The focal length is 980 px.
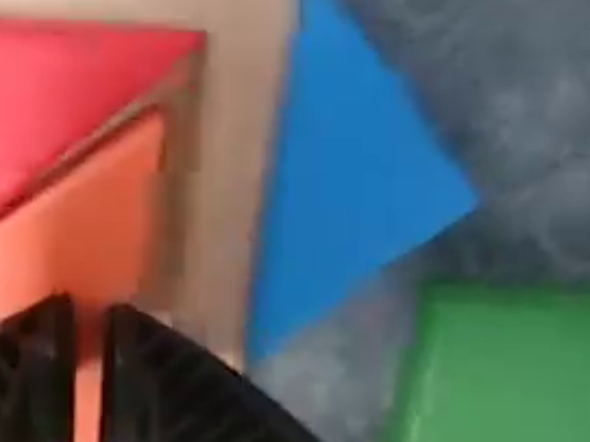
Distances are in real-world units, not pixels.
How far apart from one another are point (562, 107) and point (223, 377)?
5.3cm

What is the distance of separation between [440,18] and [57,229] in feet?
0.172

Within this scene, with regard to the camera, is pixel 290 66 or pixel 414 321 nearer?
pixel 290 66

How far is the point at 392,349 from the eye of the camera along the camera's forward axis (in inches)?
5.36

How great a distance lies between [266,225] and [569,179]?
1.56 inches

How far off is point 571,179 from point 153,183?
5.3 cm

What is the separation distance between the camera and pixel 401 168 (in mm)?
118

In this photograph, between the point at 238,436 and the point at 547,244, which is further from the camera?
the point at 547,244

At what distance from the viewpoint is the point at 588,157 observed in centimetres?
12.9

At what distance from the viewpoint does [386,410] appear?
0.139m

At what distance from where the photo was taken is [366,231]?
0.120 meters

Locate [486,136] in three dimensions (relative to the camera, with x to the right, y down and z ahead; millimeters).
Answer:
(24, -11, 126)

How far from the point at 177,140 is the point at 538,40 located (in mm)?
45

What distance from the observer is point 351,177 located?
0.385ft

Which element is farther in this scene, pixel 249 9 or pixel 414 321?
pixel 414 321

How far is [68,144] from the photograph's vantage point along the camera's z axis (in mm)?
111

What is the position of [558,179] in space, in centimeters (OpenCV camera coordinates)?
(3.3, -0.5, 13.0)

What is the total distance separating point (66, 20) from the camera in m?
0.106

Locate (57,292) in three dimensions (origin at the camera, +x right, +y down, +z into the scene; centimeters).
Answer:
(-2.9, 0.9, 11.9)

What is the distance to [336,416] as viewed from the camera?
139 mm

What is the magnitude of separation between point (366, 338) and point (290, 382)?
0.039ft
